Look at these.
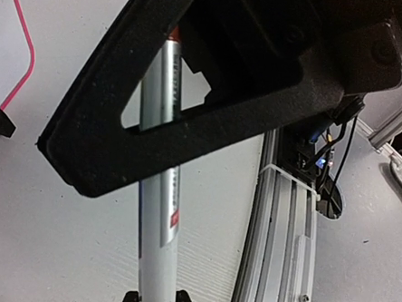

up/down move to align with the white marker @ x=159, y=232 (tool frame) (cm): up: 3.7
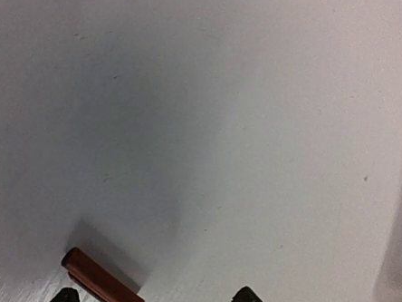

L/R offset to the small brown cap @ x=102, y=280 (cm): left: 2.6
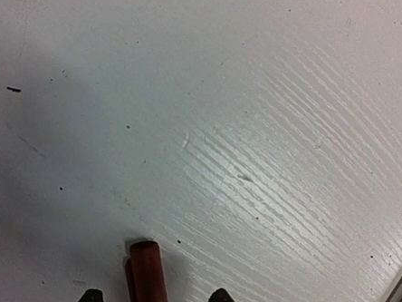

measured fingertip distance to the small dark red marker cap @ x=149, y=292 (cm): 1.2
